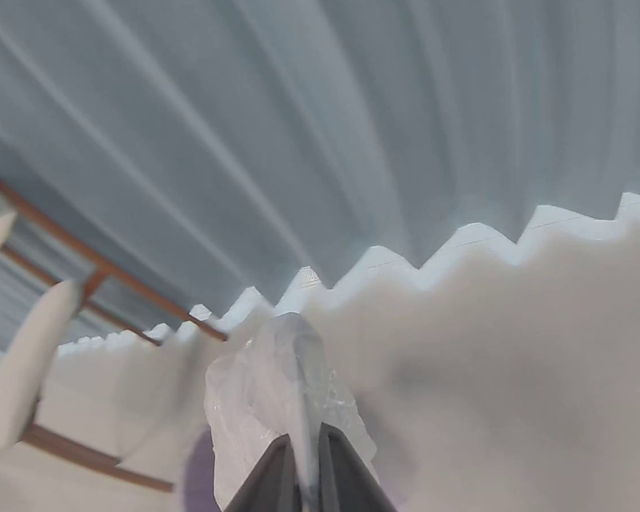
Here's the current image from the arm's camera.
[request] Compute the depth of the spot at x=321, y=40 in camera coordinates.
[reply] ~30.7 centimeters
[request] What's the depth to the spot at x=236, y=73?
[reply] ~38.2 centimeters
[request] depth of the spot at x=553, y=298
[reply] ~45.7 centimeters
[request] please estimate depth for the spot at x=392, y=468
[reply] ~41.6 centimeters
[request] Estimate how far from the lens the spot at x=90, y=390 is.
[reply] ~96.6 centimeters
